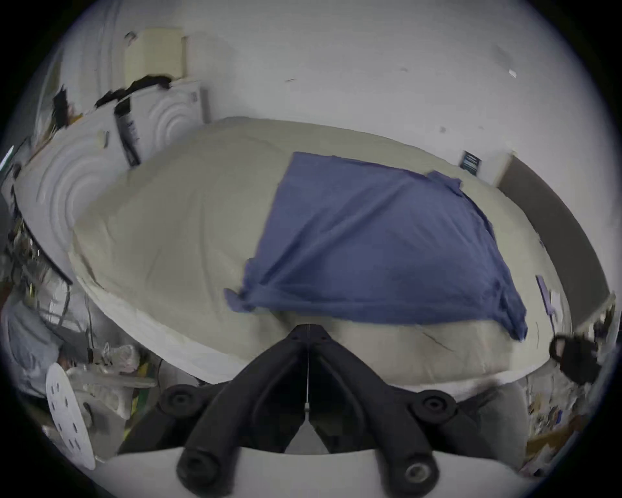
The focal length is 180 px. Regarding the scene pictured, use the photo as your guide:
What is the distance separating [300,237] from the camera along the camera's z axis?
29.7cm

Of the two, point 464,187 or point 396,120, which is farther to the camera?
point 396,120

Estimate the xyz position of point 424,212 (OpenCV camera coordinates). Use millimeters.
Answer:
(280, -93, 396)

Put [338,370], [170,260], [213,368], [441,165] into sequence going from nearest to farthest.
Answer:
1. [338,370]
2. [213,368]
3. [170,260]
4. [441,165]

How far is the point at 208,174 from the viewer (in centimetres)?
40.9

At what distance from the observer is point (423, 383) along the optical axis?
17.4 centimetres

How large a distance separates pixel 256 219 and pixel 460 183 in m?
0.709

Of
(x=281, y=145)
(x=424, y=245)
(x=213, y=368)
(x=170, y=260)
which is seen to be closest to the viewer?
(x=213, y=368)

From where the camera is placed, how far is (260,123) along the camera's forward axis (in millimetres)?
811

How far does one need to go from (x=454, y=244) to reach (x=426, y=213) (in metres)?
0.107

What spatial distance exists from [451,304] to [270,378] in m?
0.311

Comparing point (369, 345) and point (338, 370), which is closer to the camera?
point (338, 370)

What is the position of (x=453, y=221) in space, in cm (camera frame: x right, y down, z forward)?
(37.9, -7.5, 39.5)

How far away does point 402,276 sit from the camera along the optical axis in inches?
10.55

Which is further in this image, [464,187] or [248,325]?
[464,187]

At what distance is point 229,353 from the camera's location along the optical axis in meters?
0.190

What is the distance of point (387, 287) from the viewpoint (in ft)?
0.832

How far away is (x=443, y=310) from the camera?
0.233 metres

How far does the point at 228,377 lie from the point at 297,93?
129.1 cm

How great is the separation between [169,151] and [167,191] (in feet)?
1.258

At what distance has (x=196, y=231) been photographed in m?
0.288

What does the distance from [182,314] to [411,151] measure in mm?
1082

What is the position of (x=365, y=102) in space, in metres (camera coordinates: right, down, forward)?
(0.317, -0.864, 0.819)
